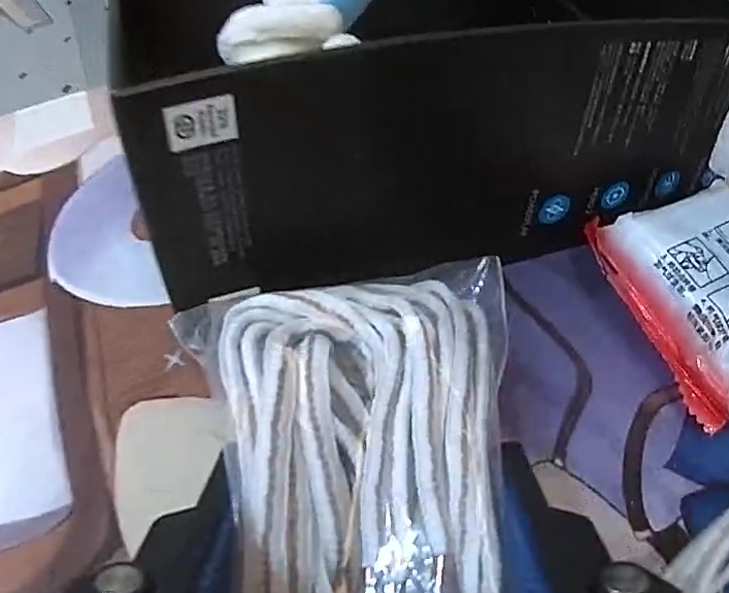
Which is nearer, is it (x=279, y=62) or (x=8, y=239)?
(x=279, y=62)

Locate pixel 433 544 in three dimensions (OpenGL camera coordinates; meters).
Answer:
(0.011, -0.041, -0.098)

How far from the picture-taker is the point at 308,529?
9.9 cm

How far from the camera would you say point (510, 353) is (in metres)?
0.16

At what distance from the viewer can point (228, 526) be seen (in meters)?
0.09

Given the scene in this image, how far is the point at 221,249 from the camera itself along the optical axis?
0.13 m

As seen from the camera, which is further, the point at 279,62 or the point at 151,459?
the point at 151,459

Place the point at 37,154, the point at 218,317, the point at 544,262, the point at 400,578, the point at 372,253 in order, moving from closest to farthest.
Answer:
the point at 400,578
the point at 218,317
the point at 372,253
the point at 544,262
the point at 37,154

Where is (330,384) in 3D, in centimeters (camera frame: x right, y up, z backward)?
(-0.6, -1.6, -11.6)

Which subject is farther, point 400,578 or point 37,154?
point 37,154

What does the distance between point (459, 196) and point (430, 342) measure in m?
0.04

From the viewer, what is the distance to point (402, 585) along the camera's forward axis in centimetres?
9.4

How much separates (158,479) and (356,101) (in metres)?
0.09

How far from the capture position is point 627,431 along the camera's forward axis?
0.14 metres

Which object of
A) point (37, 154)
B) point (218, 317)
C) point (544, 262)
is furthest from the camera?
point (37, 154)

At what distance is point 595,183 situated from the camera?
161 millimetres

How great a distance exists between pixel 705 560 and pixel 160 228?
0.13 meters

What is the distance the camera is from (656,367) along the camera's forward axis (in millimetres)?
154

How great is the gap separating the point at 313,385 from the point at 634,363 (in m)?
0.09

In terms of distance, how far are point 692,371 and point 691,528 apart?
0.126 ft

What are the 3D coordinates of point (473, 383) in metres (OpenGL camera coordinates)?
(0.021, -0.017, -0.121)

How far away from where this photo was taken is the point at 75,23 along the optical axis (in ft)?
4.03

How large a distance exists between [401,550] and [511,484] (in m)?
0.02
